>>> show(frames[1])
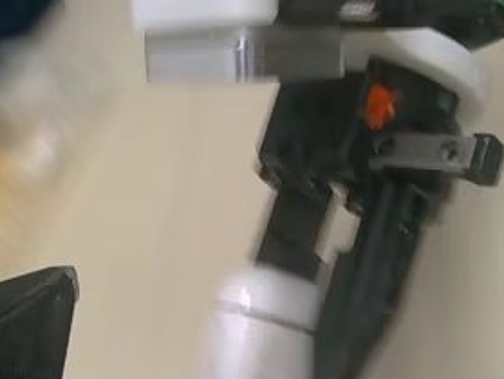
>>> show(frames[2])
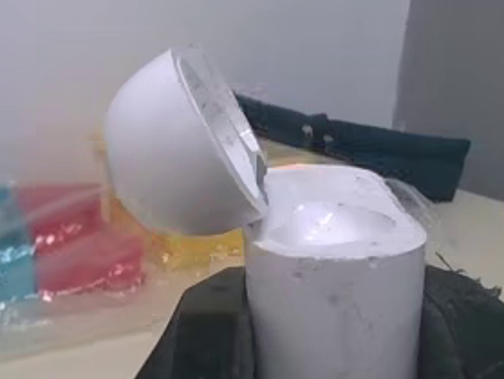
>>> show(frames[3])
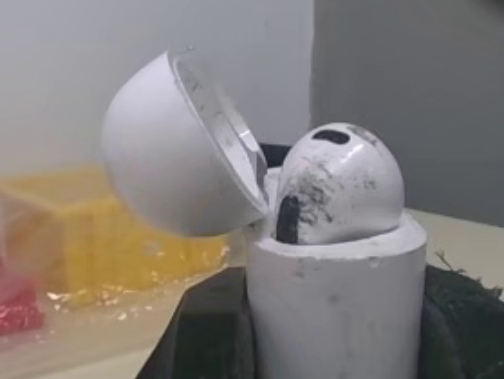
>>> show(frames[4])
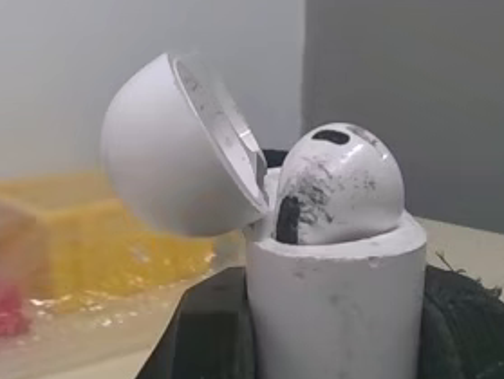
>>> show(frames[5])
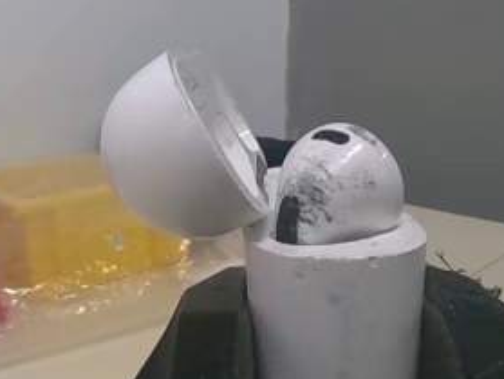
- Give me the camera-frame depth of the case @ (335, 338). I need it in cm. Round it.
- 7 centimetres
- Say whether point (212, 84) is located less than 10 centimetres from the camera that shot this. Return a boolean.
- true
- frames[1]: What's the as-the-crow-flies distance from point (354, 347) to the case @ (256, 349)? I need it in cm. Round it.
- 3 centimetres
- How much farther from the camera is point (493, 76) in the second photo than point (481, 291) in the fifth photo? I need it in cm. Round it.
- 78 centimetres
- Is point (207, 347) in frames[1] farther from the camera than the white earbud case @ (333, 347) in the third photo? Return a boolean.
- true
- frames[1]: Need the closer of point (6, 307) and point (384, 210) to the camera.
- point (6, 307)
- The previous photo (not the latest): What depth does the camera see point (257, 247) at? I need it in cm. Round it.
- 8 centimetres
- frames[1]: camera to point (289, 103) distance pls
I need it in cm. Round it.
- 21 centimetres
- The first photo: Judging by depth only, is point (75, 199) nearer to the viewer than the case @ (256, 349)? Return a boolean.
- false
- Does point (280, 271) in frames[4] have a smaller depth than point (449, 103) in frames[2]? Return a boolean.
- true
